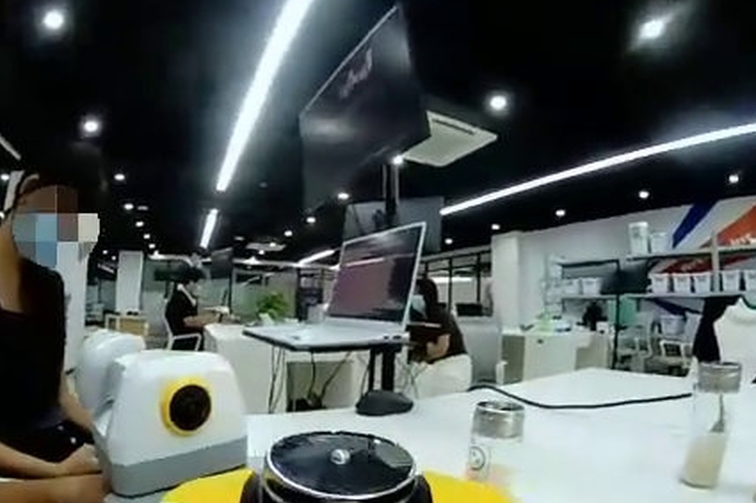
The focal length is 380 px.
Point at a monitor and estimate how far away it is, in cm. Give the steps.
Pixel: (378, 272)
Endpoints: (366, 319), (385, 231)
Size in the image = √((385 − 366)² + (319 − 231)²) = 90 px
Physical size ≈ 21.6 cm
Depth = focal length × physical size / size in the image = 380 × 21.6 / 90 = 91.2 cm
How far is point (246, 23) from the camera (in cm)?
208.2
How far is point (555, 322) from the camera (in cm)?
387.1
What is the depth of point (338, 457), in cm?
10.4
